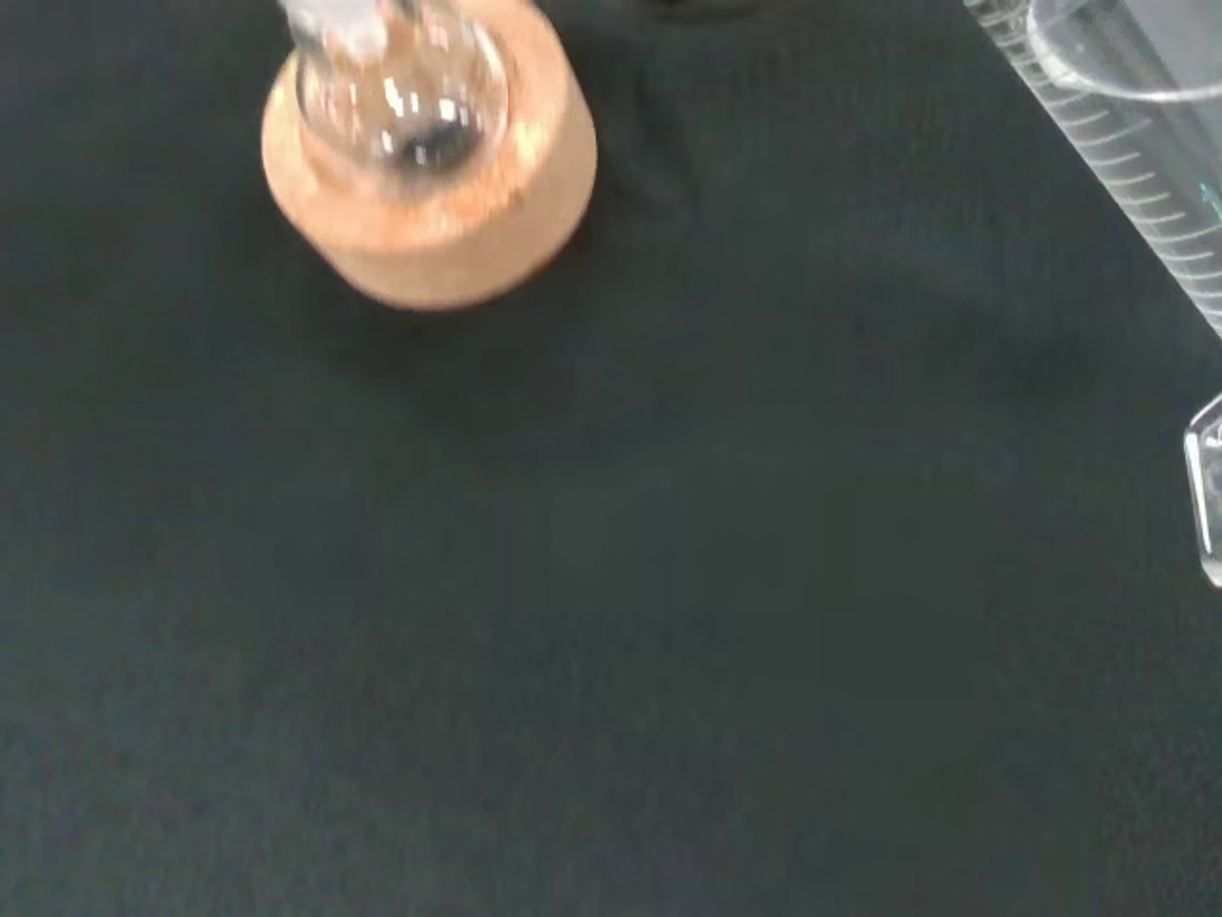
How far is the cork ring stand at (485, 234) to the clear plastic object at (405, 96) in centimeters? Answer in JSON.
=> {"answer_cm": 3.5}
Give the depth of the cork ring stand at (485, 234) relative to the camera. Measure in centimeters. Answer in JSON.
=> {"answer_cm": 27.4}
